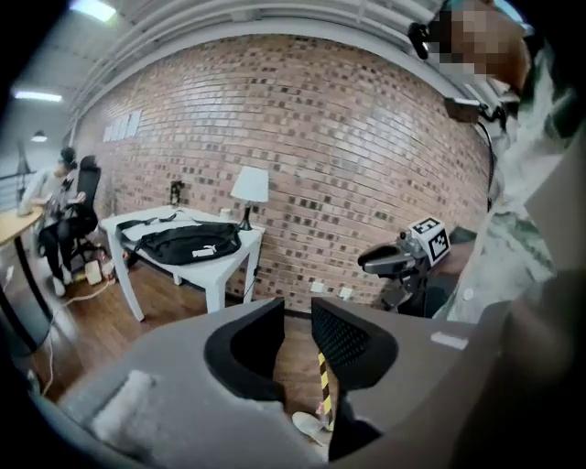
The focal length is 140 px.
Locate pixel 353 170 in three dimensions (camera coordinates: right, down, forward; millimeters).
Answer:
(382, -405, 819)

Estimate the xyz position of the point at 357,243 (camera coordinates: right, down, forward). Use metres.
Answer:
(0.449, 0.075, 0.946)

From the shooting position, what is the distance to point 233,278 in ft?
3.514

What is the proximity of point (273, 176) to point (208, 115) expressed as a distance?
2.328 ft

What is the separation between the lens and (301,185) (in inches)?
33.67

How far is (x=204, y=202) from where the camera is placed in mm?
904

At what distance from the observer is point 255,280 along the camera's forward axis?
1047mm

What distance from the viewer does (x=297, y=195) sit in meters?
0.873

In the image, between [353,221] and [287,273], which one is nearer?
[353,221]

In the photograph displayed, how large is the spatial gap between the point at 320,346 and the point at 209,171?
43.90 inches

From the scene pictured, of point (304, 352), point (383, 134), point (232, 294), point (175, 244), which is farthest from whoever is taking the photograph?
point (232, 294)

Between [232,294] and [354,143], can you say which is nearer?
[354,143]

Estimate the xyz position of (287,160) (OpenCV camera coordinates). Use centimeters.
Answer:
(-4.6, -45.7, 81.7)

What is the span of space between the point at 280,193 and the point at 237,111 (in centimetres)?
67.3

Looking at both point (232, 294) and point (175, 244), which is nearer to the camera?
point (175, 244)

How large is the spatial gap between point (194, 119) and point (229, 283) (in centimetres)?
136.4

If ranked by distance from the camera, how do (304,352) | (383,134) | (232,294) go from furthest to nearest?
(232,294) > (304,352) > (383,134)

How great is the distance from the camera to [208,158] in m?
0.820

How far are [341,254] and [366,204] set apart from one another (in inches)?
15.44

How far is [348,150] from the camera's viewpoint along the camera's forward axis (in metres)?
0.787

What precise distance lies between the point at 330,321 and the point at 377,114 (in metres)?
1.212

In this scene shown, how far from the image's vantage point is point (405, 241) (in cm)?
25.9

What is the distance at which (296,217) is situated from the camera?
910 millimetres
